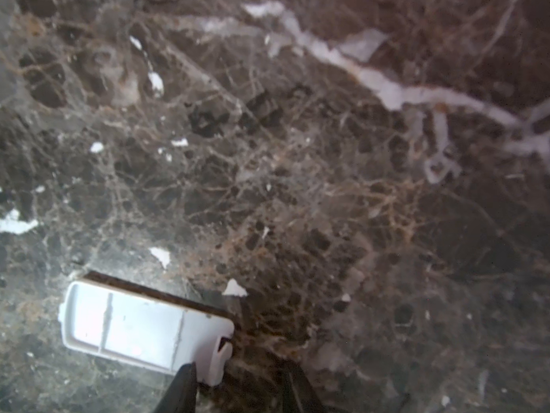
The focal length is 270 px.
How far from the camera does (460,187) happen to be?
0.313ft

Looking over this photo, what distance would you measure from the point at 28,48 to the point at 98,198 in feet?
0.168

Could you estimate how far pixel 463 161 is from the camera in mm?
95

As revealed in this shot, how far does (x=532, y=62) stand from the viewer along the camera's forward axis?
0.310 feet

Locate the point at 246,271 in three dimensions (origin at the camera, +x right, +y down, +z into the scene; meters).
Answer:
(-0.011, 0.021, 0.091)

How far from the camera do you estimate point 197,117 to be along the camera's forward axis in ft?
0.286

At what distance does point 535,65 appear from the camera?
0.095 metres

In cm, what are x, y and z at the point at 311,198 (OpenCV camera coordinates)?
(1.1, -0.2, 9.2)

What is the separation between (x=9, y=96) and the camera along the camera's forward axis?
3.20 inches

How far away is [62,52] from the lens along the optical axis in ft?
0.270

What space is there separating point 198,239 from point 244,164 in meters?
0.029

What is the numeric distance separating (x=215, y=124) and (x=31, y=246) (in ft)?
0.258

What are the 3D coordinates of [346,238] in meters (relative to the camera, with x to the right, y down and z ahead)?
(0.023, 0.011, 0.093)

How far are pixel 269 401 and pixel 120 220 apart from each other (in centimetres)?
8.2

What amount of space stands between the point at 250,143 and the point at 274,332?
6.2 cm

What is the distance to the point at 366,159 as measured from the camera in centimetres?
9.2

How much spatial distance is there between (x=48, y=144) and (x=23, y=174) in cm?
1.4

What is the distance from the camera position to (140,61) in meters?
0.085
